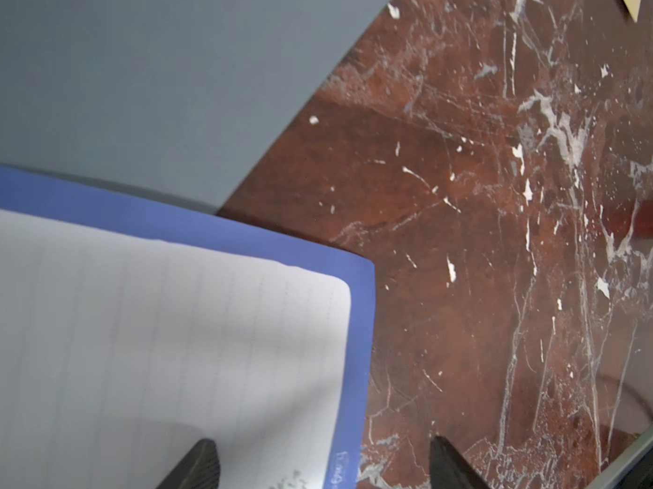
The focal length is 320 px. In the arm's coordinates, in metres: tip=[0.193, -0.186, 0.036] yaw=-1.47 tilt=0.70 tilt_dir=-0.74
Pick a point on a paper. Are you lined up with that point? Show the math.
Paper: pixel (71, 349)
Where the gripper would land if lowered straight down: (294, 426)
Gap right in the picture ≈ -0.062 m
Gap up in the picture ≈ 0.032 m
Picture right, in the arm's axes = (cos(yaw), sin(yaw)) = (cos(-1.47), sin(-1.47)) = (0.101, -0.995)
Picture up, in the arm's axes = (-sin(yaw), cos(yaw)) = (0.995, 0.101)
Move = gap right × picture right + gap up × picture up = -0.062 × (0.101, -0.995) + 0.032 × (0.995, 0.101) = (0.026, 0.065) m
Goal = tip + move = (0.193, -0.186) + (0.026, 0.065) = (0.219, -0.121) m
Length of the move = √(0.026² + 0.065²) = 0.070 m
Lined up (within 0.02 m)? 0.070 ≥ 0.02, so no
